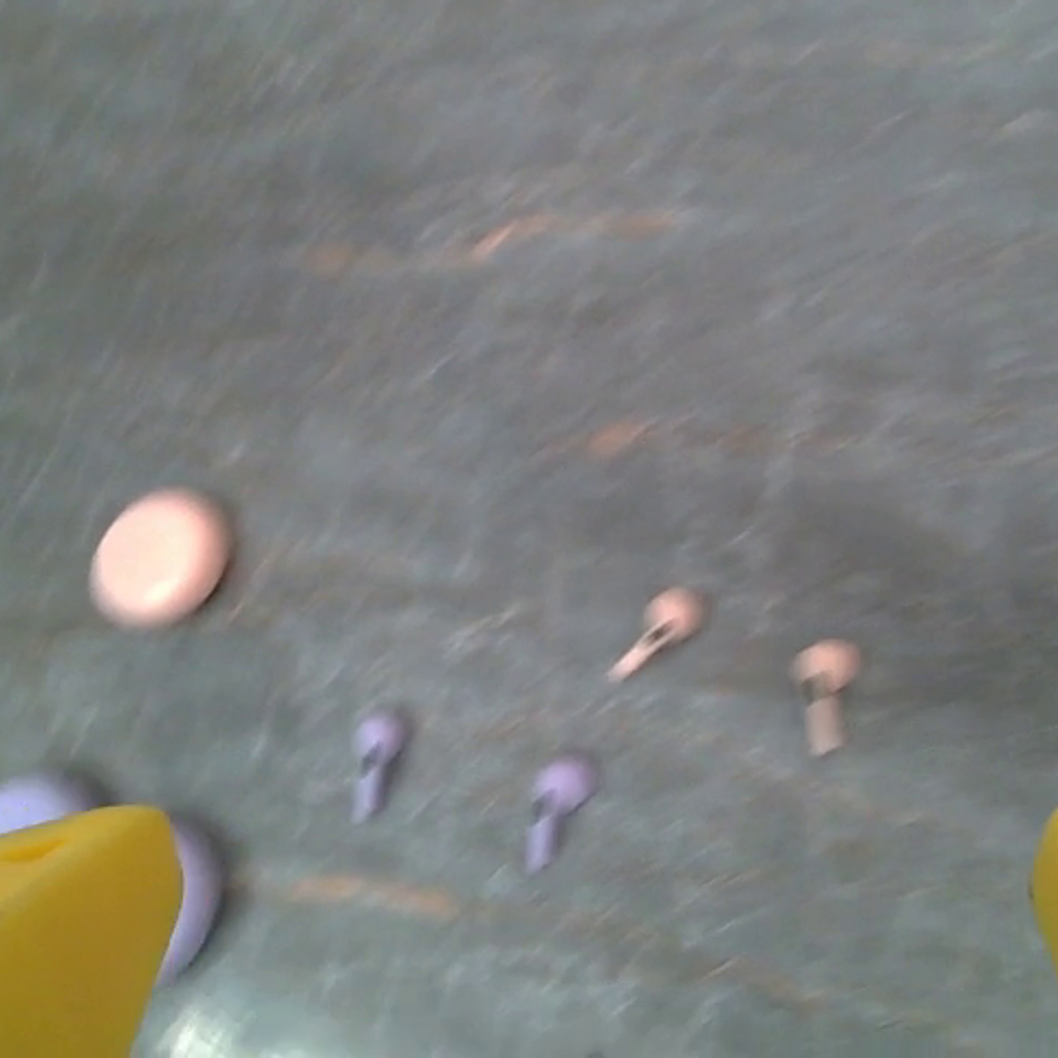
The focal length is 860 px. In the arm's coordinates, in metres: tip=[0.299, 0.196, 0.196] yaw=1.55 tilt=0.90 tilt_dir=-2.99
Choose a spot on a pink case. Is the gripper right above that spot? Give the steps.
Pink case: at (159, 558)
Spot straight below the gripper: (729, 892)
Error right in the image ≈ -0.198 m
Error up in the image ≈ 0.112 m
Image right, in the arm's axes = (cos(yaw), sin(yaw)) = (cos(1.55), sin(1.55)) = (0.021, 1.000)
Image up, in the arm's axes = (-sin(yaw), cos(yaw)) = (-1.000, 0.021)
Move = error right × image right + error up × image up = -0.198 × (0.021, 1.000) + 0.112 × (-1.000, 0.021) = (-0.116, -0.196) m
New position = tip + move = (0.299, 0.196) + (-0.116, -0.196) = (0.183, 0.000) m
Distance to move = √((-0.116)² + (-0.196)²) = 0.228 m
Lined up (within 0.02 m)? 0.228 ≥ 0.02, so no
